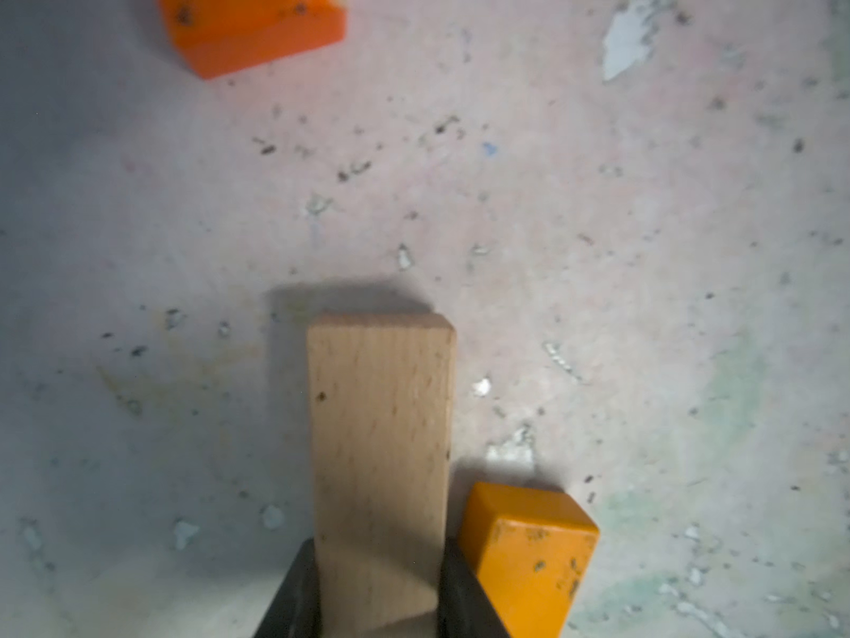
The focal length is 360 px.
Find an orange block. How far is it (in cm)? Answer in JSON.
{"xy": [228, 36], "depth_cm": 5.6}
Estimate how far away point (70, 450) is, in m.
0.08
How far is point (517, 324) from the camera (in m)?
0.08
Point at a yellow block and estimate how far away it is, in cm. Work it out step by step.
Pixel: (529, 535)
Edge pixels: (459, 545), (582, 577)
Apparent size = √((582 − 459)² + (577 − 545)²) = 127 px
Physical size ≈ 3.0 cm
Distance = focal length × physical size / apparent size = 360 × 3.0 / 127 = 8.5 cm
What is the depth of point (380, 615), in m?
0.08
